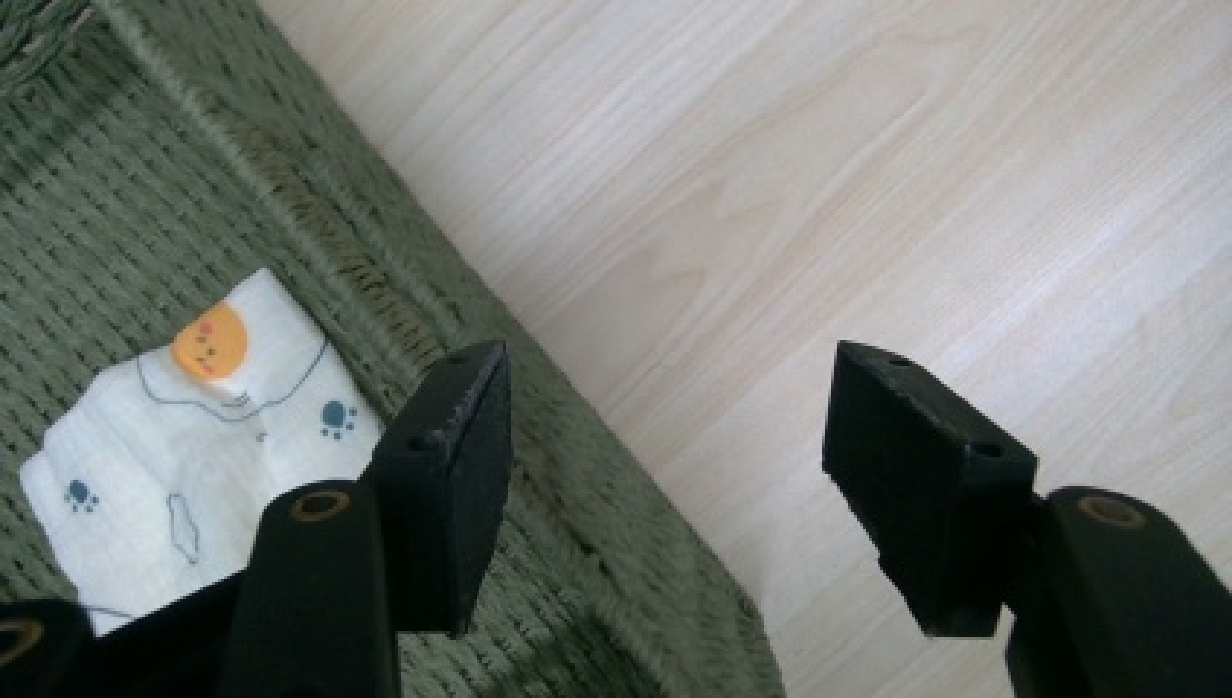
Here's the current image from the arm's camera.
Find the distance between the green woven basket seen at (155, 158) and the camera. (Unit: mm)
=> 268
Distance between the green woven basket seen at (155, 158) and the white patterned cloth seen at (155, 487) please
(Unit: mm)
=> 139
